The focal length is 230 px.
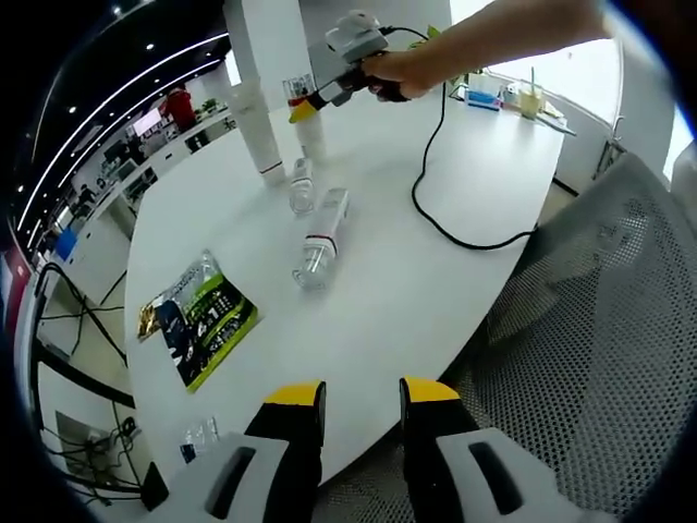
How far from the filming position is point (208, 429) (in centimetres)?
13.4

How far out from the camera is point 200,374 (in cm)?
16.6

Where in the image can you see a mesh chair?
[599,327]

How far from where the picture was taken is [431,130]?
1.397 feet

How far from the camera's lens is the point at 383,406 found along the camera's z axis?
5.60 inches

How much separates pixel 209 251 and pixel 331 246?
0.189 m

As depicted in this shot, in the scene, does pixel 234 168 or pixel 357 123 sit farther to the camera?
pixel 357 123

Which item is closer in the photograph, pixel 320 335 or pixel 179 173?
pixel 320 335

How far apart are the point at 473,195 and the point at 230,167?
52.1 cm

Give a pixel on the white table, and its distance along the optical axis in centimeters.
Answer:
(436,163), 32.3 centimeters

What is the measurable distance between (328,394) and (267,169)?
0.324m

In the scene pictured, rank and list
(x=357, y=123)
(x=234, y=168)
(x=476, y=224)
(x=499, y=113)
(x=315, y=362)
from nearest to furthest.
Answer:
(x=315, y=362)
(x=476, y=224)
(x=234, y=168)
(x=357, y=123)
(x=499, y=113)

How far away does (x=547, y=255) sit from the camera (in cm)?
18.8

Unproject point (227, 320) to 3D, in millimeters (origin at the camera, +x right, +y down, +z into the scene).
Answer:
(-129, 44, 195)

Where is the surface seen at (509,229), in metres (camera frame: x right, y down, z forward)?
(0.175, -0.054, 0.224)

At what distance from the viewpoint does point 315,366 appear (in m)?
0.166

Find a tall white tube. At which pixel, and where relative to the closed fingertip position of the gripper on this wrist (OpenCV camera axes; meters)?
[256, 136], offset (-0.147, -0.253, 0.142)

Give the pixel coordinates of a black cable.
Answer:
[432,220]

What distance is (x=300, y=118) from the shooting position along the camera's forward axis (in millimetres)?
268

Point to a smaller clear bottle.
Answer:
[301, 185]

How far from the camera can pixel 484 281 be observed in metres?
0.190

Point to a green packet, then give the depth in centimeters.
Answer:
(196,316), 20.2 centimeters

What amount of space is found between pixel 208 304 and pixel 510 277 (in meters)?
0.314
